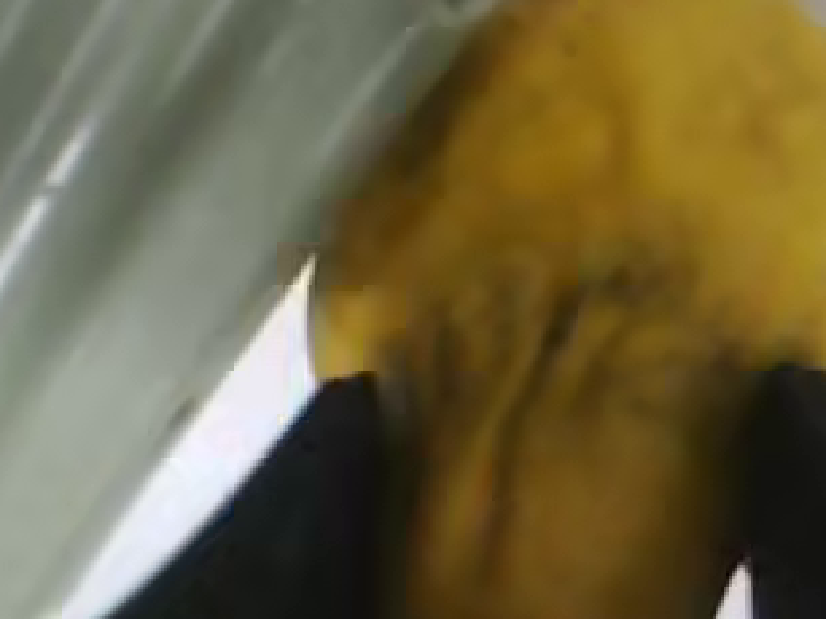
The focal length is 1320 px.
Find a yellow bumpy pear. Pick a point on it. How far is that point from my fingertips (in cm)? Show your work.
Where the fingertips would meet: at (571, 470), depth ≈ 12.1 cm
Yellow bumpy pear: at (652, 200), depth ≈ 11.2 cm
Forward = object depth - fingertip depth = 11.2 - 12.1 = -0.9 cm
Right of the fingertips ≈ 0.7 cm
Down from the fingertips ≈ -2.5 cm
Distance = √(forward² + right² + down²) = √((-0.9)² + 0.7² + (-2.5)²) = 2.7 cm
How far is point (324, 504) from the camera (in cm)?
9.3
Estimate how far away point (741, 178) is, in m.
0.116
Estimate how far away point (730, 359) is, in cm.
11.2
